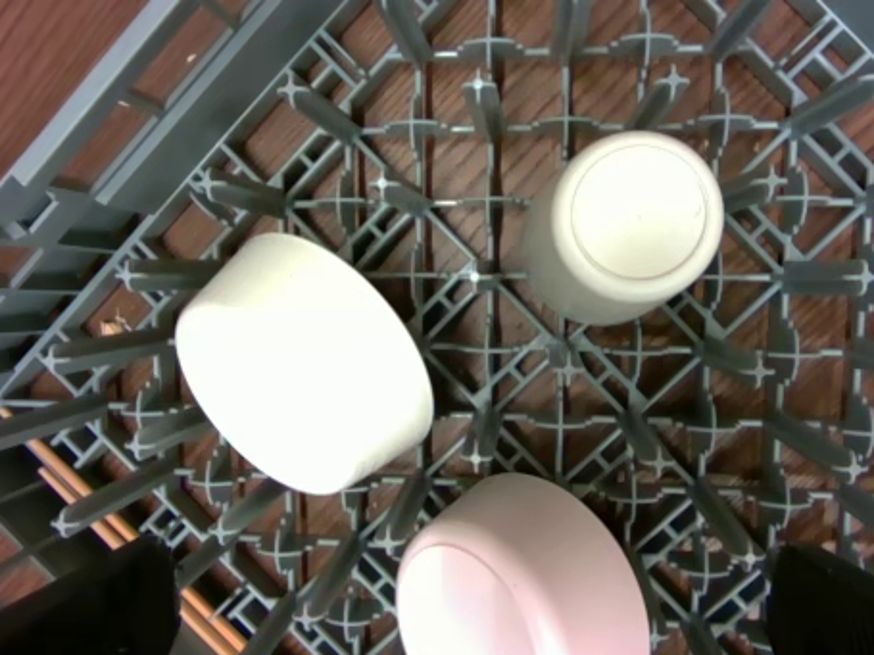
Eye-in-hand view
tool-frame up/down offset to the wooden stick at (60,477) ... 0.146 m down
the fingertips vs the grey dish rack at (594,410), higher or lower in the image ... Lower
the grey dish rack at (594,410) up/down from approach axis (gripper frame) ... 0.102 m down
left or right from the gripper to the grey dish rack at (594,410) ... Right
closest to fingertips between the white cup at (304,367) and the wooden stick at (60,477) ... The white cup
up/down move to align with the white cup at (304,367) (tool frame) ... 0.034 m down
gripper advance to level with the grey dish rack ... 0.221 m
